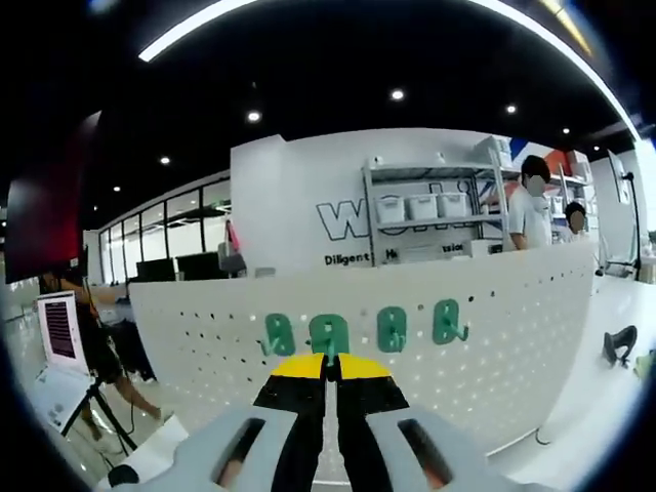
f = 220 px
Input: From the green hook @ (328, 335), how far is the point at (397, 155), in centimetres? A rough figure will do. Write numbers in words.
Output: two hundred eighty-one centimetres
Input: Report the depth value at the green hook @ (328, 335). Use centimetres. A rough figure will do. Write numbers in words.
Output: thirteen centimetres
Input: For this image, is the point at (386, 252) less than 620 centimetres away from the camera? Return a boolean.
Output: true
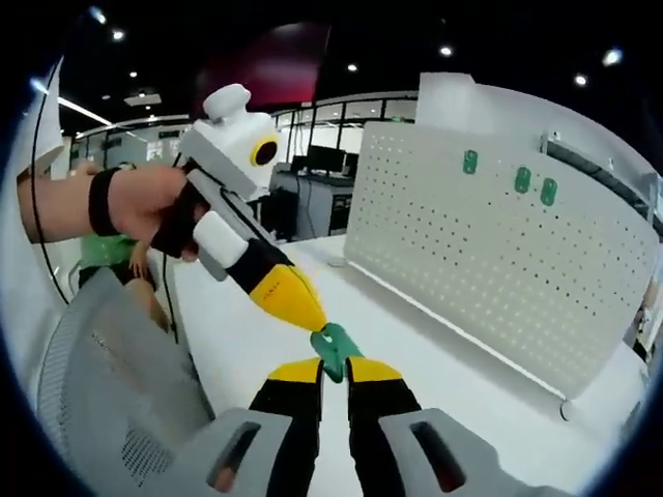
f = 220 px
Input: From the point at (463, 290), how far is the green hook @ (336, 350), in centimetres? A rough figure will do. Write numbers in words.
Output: thirty-four centimetres
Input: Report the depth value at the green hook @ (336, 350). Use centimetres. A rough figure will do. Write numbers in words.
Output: twelve centimetres
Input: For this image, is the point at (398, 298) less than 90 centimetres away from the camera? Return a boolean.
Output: true
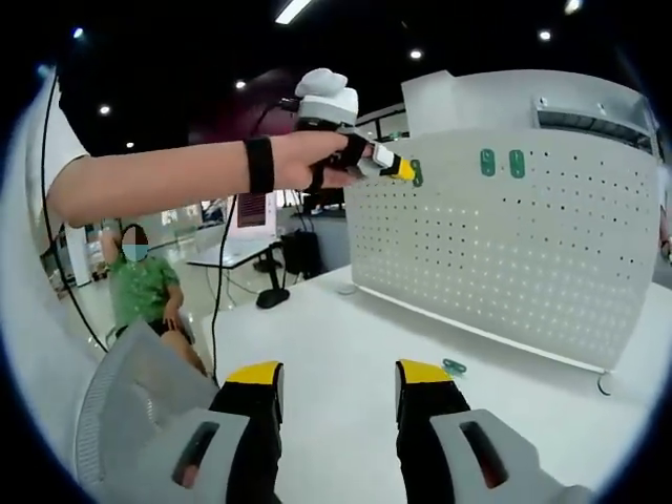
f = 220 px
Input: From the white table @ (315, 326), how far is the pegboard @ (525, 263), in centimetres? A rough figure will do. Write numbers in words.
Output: forty-three centimetres
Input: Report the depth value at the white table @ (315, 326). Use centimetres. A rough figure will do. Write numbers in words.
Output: forty-seven centimetres
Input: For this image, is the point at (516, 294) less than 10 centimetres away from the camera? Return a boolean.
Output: false
